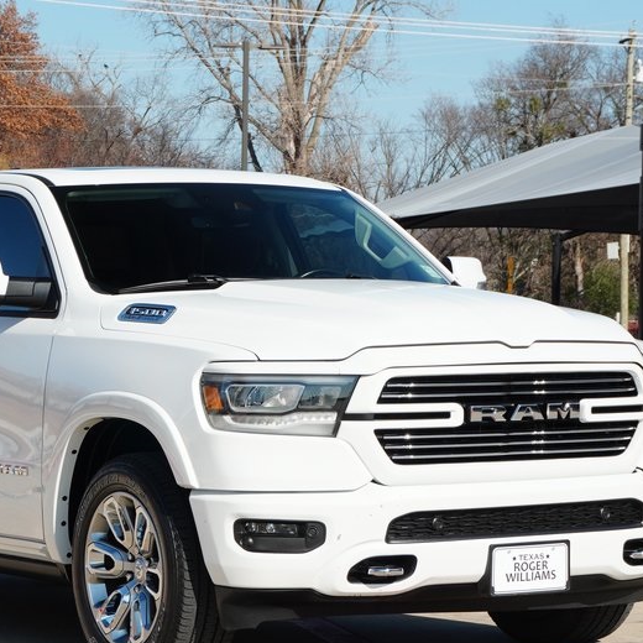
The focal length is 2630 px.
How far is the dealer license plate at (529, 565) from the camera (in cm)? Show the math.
Opposite edges: (490, 571), (569, 567)
Actual size ≈ 25.9 cm
Size in the image = sqrt((569 - 490)^2 + (571 - 567)^2) = 79 px
Depth = focal length * actual size / size in the image = 2630 * 25.9 / 79 = 862.2 cm
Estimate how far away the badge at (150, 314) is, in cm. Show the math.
Opposite edges: (121, 311), (172, 315)
Actual size ≈ 17.7 cm
Size in the image = sqrt((172 - 121)^2 + (315 - 311)^2) = 51 px
Depth = focal length * actual size / size in the image = 2630 * 17.7 / 51 = 912.8 cm
